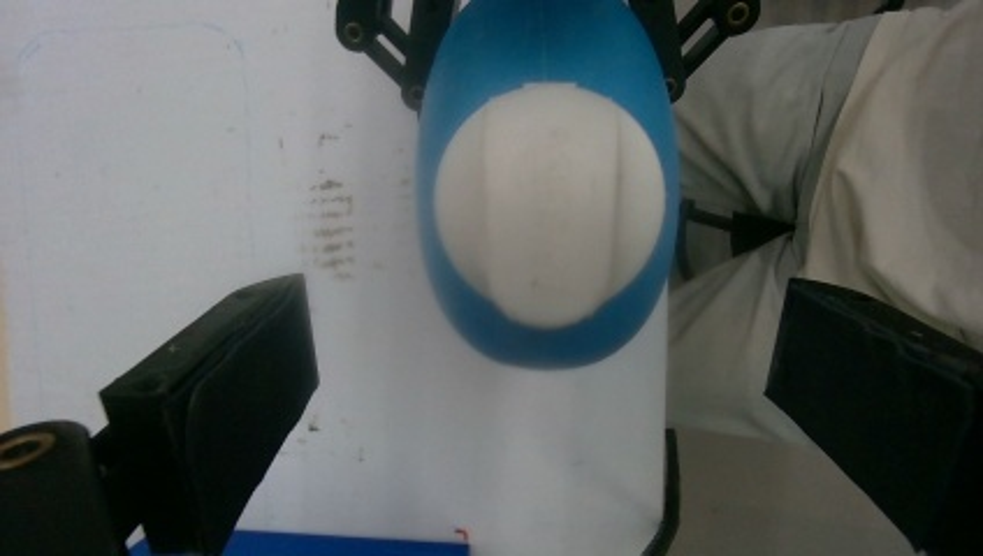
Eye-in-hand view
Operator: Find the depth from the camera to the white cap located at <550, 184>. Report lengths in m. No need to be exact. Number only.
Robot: 0.07
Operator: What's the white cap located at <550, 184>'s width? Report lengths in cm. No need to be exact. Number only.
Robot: 3
